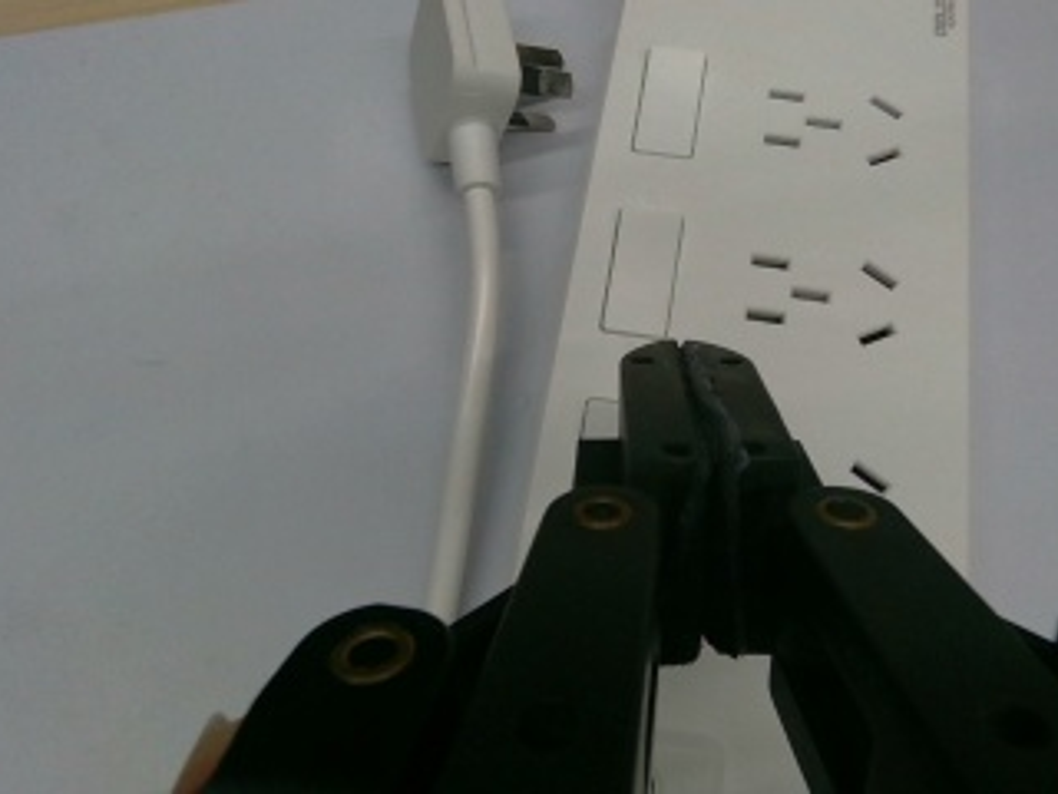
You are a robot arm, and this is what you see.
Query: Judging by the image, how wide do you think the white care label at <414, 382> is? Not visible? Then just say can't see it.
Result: can't see it
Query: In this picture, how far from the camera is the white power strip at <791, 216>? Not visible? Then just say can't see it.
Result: 16.0 cm
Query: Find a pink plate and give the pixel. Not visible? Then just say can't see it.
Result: can't see it
